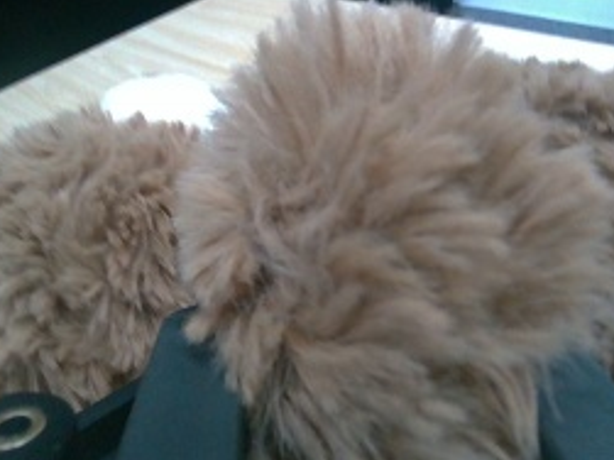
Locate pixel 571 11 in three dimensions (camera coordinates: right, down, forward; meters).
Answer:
(0.801, -0.666, 1.612)

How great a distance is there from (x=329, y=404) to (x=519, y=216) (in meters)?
0.034

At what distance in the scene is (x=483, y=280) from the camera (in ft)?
0.219

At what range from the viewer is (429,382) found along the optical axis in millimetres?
65

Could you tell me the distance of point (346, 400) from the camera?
0.212 feet

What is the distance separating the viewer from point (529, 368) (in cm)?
6.6

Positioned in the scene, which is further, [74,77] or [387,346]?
[74,77]

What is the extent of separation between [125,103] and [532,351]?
16.01 inches

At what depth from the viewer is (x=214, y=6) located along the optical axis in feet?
1.873

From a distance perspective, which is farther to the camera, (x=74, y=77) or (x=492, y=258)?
(x=74, y=77)

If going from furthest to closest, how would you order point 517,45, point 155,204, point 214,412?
point 517,45 > point 155,204 > point 214,412

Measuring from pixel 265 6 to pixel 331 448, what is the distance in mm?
549

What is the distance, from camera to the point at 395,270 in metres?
0.067

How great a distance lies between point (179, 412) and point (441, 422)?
30 mm

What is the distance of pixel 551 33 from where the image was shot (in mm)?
1637

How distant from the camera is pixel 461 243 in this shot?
6.7cm

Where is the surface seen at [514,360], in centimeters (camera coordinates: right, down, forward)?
(2.5, 1.6, 6.6)

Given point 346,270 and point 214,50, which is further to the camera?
point 214,50

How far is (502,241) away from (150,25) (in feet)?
1.850

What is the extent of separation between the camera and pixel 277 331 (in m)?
0.068

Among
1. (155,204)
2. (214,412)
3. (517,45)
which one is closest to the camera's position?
(214,412)

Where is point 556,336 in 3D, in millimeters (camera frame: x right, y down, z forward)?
(31, 13, 68)

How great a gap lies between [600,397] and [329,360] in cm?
3.3
